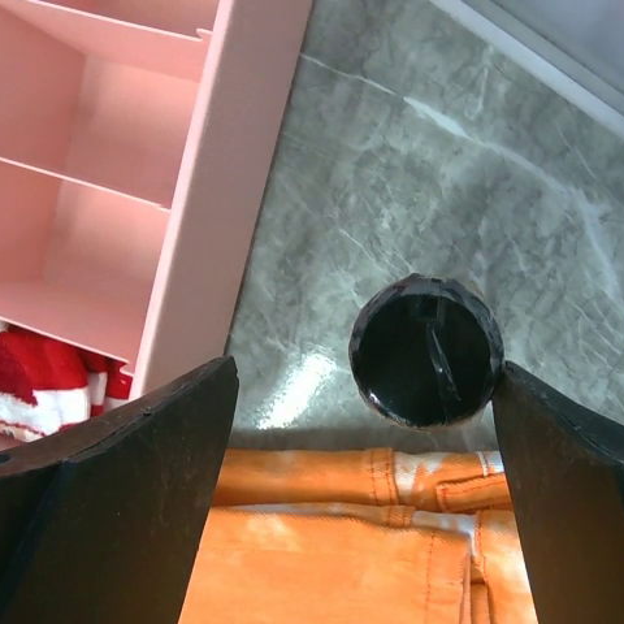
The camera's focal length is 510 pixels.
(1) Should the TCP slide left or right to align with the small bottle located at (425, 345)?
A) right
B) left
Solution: A
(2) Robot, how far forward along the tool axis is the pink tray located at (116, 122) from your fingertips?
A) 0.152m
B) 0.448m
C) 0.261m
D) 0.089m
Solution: A
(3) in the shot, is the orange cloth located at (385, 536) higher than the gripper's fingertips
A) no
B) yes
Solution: A
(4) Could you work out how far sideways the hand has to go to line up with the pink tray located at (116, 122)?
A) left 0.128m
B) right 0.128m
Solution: A
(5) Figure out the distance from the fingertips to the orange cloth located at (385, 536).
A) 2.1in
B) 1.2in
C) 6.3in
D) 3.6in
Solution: D
